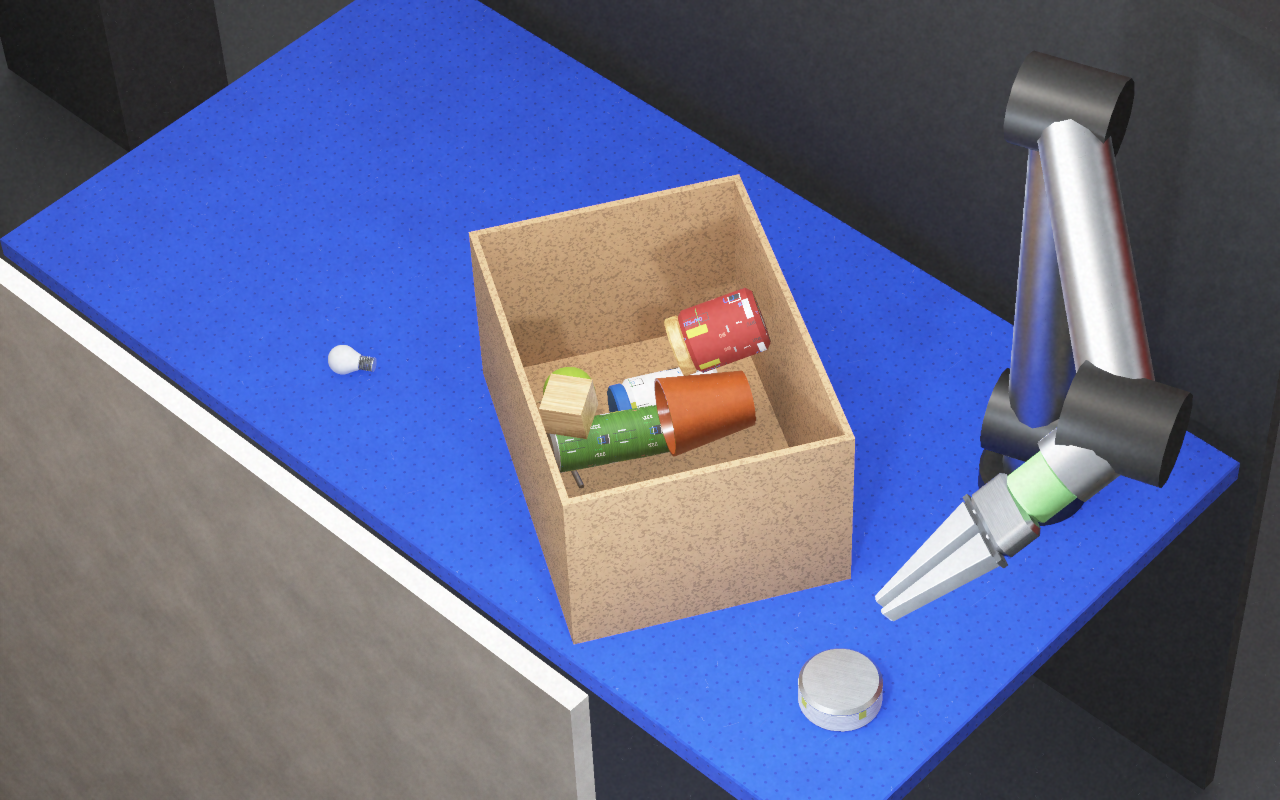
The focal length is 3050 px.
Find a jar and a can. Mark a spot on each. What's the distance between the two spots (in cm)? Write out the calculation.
Jar: pixel (717, 332), depth ≈ 312.7 cm
Can: pixel (840, 689), depth ≈ 304.6 cm
Gap across the image ≈ 37.9 cm
Depth gap = 312.7 − 304.6 = 8.1 cm
Total distance = √(gap across the image² + depth gap²) = √(37.9² + 8.1²) = 38.8 cm
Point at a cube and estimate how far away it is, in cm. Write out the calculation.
Position in the image: (568, 406)
Edges: (564, 435), (573, 377)
Size in pixels = √((573 − 564)² + (435 − 377)²) = 59 px
Real size ≈ 6.2 cm
Distance from the camera = focal length × real size / size in pixels = 3050 × 6.2 / 59 = 320.5 cm
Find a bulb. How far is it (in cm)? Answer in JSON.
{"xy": [349, 360], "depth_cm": 338.6}
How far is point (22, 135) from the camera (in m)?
4.635
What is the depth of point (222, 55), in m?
4.638
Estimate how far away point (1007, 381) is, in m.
3.170
